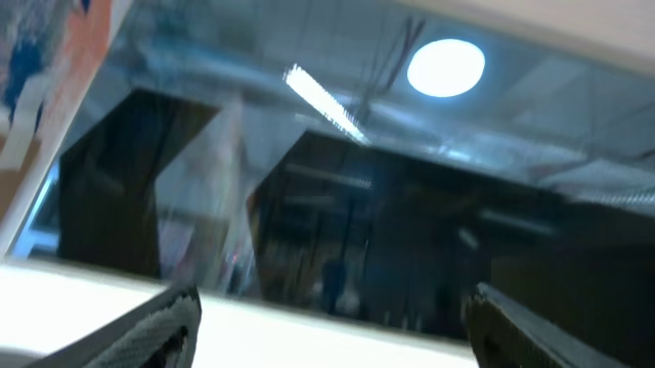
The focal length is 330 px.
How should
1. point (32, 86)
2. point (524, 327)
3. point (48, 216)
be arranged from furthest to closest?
point (48, 216)
point (32, 86)
point (524, 327)

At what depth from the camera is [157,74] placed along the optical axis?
0.677 metres

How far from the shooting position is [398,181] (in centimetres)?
79.9

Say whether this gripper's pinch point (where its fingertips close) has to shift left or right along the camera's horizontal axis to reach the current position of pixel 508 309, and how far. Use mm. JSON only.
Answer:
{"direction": "right", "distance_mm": 41}

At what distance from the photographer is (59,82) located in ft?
1.744

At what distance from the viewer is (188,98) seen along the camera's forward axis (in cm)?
69.9

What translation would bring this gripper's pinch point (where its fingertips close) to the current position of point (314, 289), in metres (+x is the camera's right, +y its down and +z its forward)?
(-0.035, 0.192, 0.619)

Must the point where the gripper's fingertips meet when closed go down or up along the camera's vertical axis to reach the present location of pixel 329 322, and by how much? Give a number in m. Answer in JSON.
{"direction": "down", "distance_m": 0.248}

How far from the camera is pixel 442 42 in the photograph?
2.172 feet

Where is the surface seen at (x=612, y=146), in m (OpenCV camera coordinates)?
(0.649, -0.088, 0.760)

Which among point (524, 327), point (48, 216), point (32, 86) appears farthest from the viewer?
point (48, 216)

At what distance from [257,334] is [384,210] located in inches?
15.00

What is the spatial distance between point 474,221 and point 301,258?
43.2cm

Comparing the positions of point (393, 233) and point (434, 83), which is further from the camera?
point (393, 233)

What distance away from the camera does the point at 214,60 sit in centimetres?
72.1

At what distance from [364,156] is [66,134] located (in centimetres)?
58.2

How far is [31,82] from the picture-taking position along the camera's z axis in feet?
1.631

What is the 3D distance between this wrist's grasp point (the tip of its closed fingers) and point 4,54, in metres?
0.627

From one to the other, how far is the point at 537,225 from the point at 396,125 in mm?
448

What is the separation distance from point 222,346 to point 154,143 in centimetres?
42.8

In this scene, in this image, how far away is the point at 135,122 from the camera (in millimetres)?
679

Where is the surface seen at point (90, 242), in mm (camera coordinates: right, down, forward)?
(-463, 112, 632)

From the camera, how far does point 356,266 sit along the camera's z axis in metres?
0.746

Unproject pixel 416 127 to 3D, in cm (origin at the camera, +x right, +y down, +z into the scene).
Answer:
(19.6, -13.3, 77.0)

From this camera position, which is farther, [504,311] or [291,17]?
[291,17]

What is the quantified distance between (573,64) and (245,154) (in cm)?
69.7
